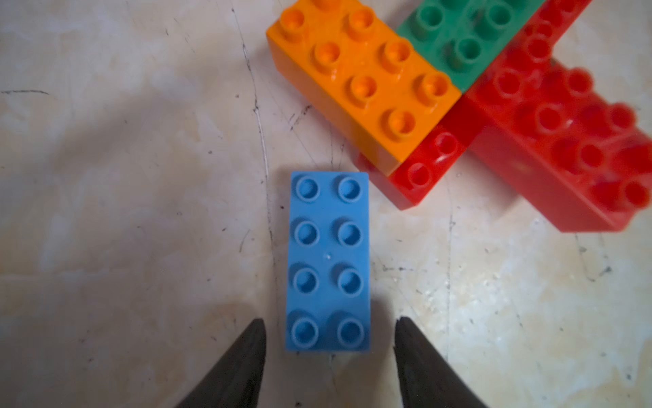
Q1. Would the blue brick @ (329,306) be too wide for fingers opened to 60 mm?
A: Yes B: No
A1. B

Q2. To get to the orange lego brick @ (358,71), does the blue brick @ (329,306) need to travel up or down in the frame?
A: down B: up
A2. B

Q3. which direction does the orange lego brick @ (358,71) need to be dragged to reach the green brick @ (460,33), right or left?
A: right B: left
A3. A

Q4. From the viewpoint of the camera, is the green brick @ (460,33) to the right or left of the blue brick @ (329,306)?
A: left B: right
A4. B

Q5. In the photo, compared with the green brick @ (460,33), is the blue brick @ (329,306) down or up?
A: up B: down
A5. B

